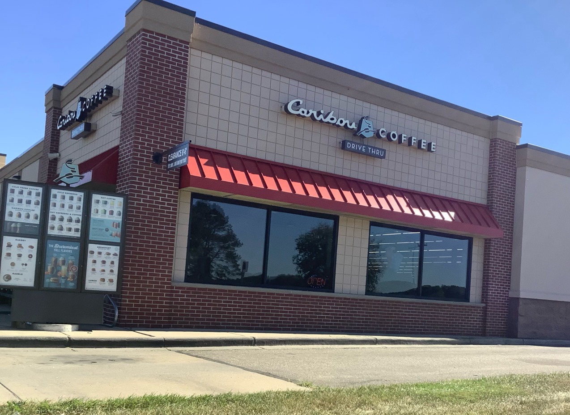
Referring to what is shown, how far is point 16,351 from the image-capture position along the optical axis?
9531 millimetres

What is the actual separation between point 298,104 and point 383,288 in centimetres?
560

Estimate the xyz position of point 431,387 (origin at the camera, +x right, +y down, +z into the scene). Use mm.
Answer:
(2016, 2476, 8336)

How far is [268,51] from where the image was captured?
14.8 metres

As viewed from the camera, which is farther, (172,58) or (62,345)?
(172,58)

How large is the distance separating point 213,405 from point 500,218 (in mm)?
14862

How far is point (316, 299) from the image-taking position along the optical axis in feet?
50.2

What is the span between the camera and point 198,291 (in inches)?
533

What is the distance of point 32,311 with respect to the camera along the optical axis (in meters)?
11.1

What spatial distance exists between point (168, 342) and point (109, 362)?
2.35 m

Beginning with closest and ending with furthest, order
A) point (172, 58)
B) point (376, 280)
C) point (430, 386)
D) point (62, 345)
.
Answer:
1. point (430, 386)
2. point (62, 345)
3. point (172, 58)
4. point (376, 280)

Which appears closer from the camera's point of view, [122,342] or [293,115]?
[122,342]

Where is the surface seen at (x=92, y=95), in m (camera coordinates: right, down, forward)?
(-4.78, -2.78, 15.12)

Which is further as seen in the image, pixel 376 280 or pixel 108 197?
pixel 376 280

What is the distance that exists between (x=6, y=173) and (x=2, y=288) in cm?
1969

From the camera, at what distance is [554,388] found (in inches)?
342

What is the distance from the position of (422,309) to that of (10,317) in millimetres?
10886

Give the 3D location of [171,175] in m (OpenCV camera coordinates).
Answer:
(-2.47, -0.71, 13.25)

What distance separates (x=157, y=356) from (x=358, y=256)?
7.35 metres

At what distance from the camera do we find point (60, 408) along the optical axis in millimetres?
5918

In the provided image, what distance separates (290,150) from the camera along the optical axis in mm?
15172

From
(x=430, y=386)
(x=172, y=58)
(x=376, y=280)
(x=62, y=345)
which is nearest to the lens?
(x=430, y=386)

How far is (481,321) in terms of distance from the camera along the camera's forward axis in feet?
61.3
